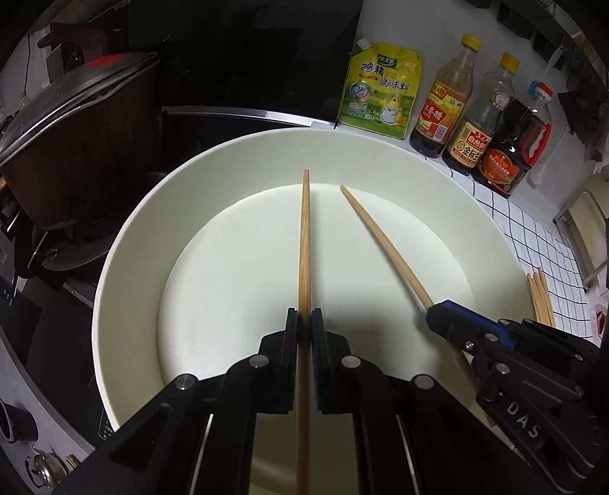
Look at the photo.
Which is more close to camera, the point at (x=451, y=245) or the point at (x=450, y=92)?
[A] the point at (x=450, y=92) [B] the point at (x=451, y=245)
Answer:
B
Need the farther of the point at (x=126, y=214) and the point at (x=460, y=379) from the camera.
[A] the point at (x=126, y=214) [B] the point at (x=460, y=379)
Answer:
A
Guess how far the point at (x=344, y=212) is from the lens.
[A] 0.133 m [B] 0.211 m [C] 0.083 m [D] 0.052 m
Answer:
B
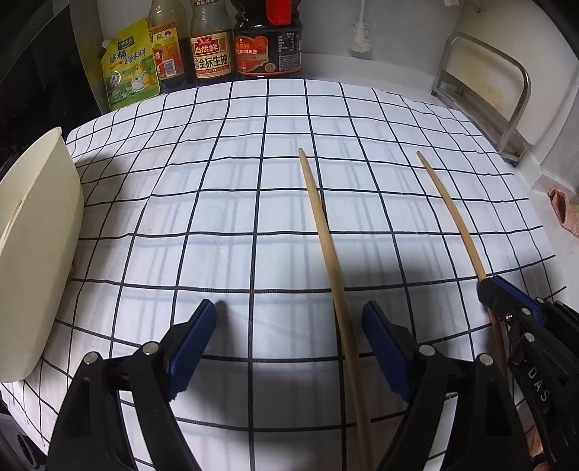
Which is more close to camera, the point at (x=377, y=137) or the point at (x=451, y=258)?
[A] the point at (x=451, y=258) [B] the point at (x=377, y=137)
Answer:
A
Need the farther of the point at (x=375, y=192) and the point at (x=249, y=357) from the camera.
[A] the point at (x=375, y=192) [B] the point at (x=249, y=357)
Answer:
A
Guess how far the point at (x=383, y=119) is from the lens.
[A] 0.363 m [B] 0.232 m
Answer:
B
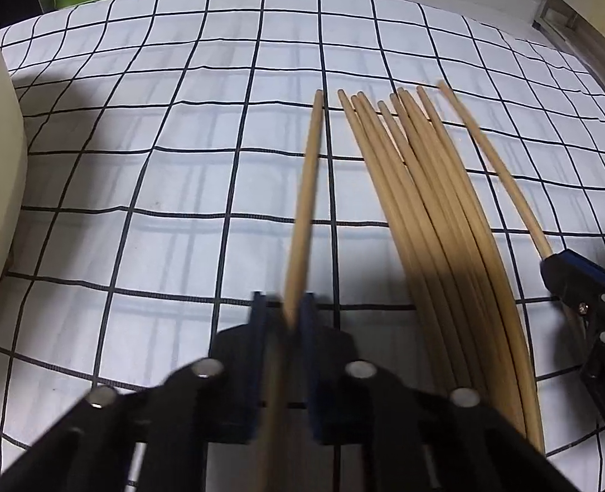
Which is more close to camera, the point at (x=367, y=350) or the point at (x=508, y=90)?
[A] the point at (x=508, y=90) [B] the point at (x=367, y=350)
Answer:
B
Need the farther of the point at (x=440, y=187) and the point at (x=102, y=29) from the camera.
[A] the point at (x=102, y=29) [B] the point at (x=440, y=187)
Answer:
A
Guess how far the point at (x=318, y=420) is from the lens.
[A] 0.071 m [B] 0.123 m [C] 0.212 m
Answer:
A
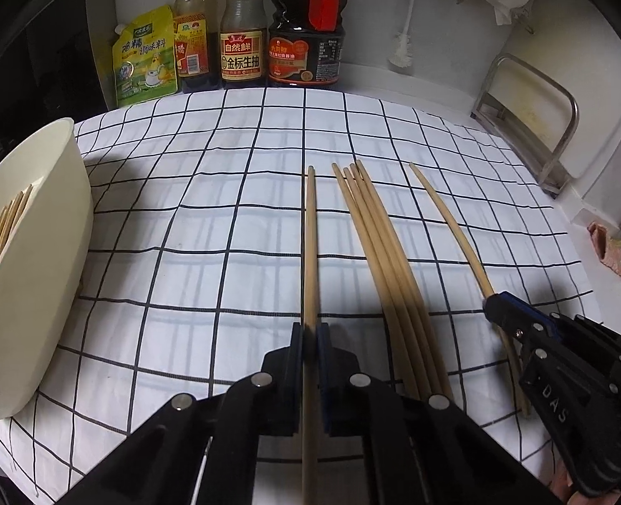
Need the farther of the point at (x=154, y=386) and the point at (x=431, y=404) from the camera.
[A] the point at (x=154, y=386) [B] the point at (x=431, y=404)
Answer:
A
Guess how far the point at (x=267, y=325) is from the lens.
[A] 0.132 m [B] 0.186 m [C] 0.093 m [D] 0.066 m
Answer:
A
